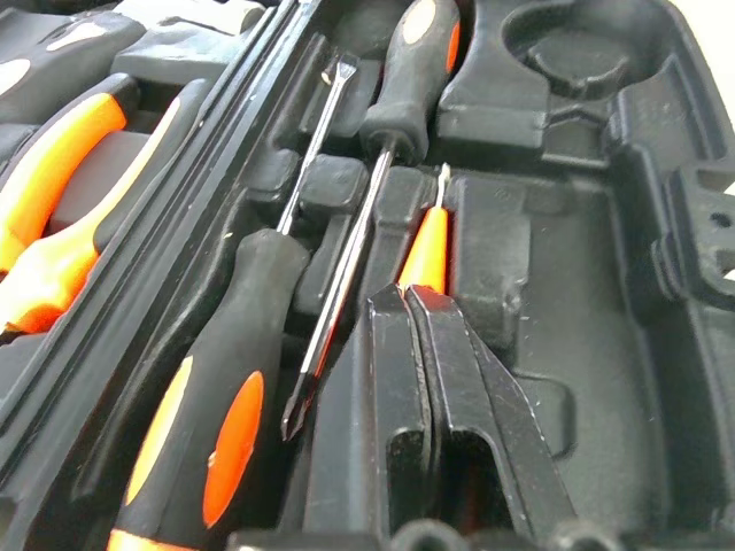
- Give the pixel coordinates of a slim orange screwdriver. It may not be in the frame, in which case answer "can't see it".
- (426, 248)
